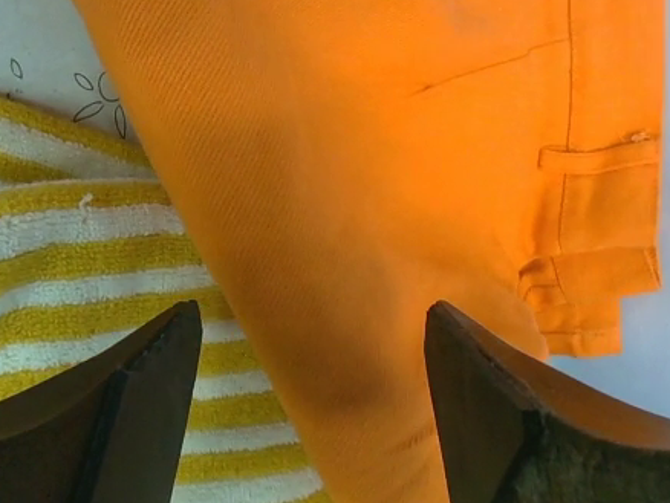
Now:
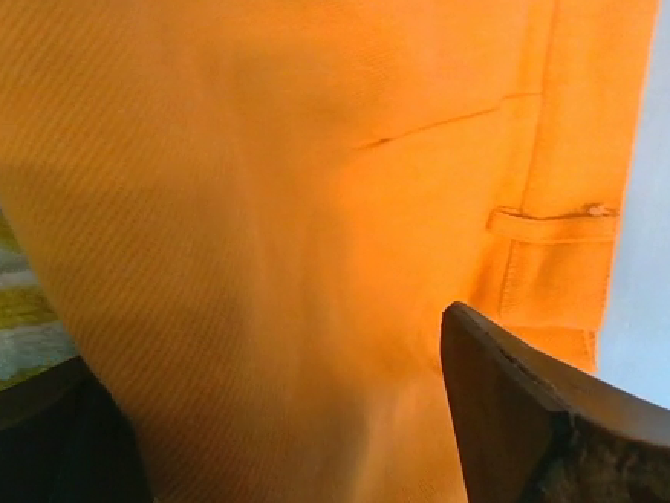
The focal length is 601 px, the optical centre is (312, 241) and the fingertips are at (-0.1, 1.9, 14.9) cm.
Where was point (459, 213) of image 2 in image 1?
[507, 151]
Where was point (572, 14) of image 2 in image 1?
out of view
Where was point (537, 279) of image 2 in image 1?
[591, 206]
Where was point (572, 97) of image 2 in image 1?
[597, 38]
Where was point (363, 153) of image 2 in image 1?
[410, 98]
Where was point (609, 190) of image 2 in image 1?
[647, 117]
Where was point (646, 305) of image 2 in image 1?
out of view
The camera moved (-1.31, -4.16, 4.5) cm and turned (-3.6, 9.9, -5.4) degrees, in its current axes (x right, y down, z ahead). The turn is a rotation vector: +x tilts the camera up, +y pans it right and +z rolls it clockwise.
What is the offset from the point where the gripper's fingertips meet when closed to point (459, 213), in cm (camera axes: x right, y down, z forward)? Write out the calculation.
Same point in image 1: (507, 151)
Lens distortion: small
With the camera's turn undone = (507, 151) rotated by (3.6, -9.9, 5.4) degrees = (408, 130)
Disparity in y = 130 - 213 = -83 px
Pixels from centre = 130 - 241 = -111 px
Depth = (focal length * move down - pixels from centre * move ahead) / disparity = (601 * (-4.16) - (-111) * 4.5) / (-83) = (-2500.16 - (-499.5)) / (-83) = -2000.66 / (-83) = 24.1 cm
Right of the camera = (x - centre x) * depth / focal length = (459 - 312) * 24.1 / 601 = 5.9 cm
Down from the camera = (y - centre y) * depth / focal length = (213 - 241) * 24.1 / 601 = -1.1 cm
From the fingertips = (right, down, depth) - fingertips = (5.9, -1.1, 24.1) - (-0.1, 1.9, 14.9) = (6.0, -3.0, 9.2) cm
Between the fingers? no
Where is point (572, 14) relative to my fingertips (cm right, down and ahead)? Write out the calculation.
Same point in image 1: out of view, so can't triangulate
Depth: about 22.5 cm
Right of the camera = (x - centre x) * depth / focal length = (572 - 312) * 22.5 / 601 = 9.7 cm
Down from the camera = (y - centre y) * depth / focal length = (14 - 241) * 22.5 / 601 = -8.5 cm
From the fingertips = (right, down, depth) - fingertips = (9.7, -8.5, 22.5) - (-0.1, 1.9, 14.9) = (9.8, -10.4, 7.6) cm
Between the fingers? no
